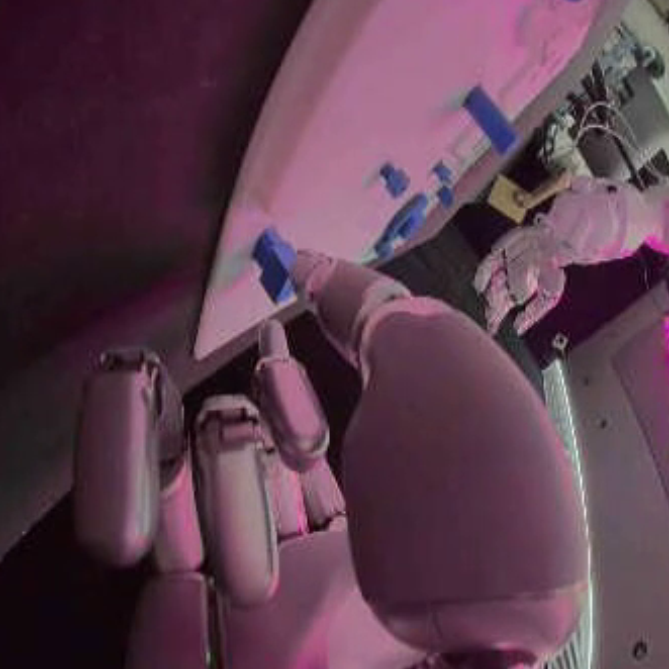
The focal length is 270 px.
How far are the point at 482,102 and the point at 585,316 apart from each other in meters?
3.391

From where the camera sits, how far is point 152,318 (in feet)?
0.398

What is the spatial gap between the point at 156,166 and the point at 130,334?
0.073m

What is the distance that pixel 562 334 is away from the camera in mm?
2351

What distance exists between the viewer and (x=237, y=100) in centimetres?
7.7

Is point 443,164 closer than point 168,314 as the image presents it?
No

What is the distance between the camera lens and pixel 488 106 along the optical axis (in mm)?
127

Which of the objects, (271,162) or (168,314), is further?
(168,314)

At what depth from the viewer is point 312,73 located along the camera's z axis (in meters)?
0.072

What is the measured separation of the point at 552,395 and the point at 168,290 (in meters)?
3.067

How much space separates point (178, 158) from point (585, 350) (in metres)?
3.527

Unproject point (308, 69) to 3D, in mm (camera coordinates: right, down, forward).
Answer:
(-9, -67, 72)

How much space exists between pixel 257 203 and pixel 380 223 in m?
0.193

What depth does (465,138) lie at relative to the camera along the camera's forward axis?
221 millimetres

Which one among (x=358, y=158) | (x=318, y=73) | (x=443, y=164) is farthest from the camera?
(x=443, y=164)

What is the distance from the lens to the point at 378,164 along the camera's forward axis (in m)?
0.139

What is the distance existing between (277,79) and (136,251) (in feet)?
0.230

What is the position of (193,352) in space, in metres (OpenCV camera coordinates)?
(-0.102, 0.009, 0.183)

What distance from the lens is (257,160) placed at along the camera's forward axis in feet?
0.310

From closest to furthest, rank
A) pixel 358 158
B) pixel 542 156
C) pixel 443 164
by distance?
1. pixel 358 158
2. pixel 443 164
3. pixel 542 156

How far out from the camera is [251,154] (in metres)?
0.095

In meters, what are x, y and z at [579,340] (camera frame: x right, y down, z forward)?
(2.703, -0.018, 2.291)

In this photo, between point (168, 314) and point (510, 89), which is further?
point (510, 89)
